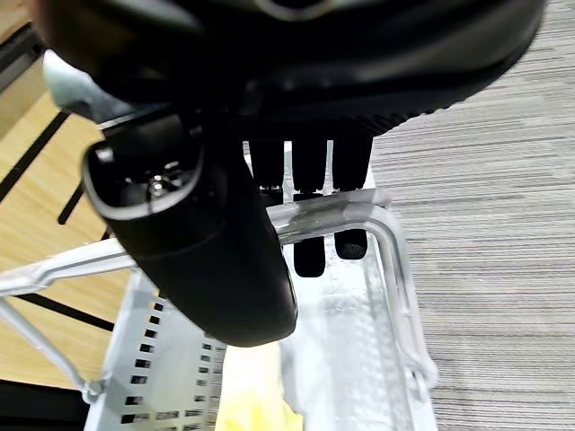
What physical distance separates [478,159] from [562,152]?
0.700ft

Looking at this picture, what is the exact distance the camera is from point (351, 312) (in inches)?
13.40

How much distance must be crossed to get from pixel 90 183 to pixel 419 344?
0.141 m

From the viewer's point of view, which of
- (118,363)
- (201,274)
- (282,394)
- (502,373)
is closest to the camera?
(201,274)

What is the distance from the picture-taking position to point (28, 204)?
0.409 m

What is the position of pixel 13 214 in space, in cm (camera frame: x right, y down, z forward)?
(-39.7, -1.5, 38.8)

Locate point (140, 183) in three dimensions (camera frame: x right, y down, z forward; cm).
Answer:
(-3.0, -0.8, 5.5)

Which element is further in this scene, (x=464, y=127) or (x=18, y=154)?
(x=464, y=127)

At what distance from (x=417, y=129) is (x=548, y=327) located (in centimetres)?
65.8

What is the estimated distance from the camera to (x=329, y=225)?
9.6 centimetres

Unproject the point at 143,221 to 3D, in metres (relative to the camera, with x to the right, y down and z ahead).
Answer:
(-0.026, -0.001, 0.050)

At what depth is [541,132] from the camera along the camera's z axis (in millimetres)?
800

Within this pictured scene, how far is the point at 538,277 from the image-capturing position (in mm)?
577

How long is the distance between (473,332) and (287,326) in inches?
24.54

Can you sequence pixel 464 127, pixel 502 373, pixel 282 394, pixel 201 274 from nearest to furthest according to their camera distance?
1. pixel 201 274
2. pixel 282 394
3. pixel 502 373
4. pixel 464 127

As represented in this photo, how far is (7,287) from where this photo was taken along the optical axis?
15.7 cm

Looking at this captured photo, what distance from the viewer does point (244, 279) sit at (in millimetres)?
64

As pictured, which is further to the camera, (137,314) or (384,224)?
(137,314)

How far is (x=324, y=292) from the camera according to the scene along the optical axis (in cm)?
37.0

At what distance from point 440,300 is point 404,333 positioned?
55.8 centimetres

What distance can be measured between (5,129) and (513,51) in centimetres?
56.6

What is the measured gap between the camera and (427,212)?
0.729 meters

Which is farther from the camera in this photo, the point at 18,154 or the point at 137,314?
the point at 18,154
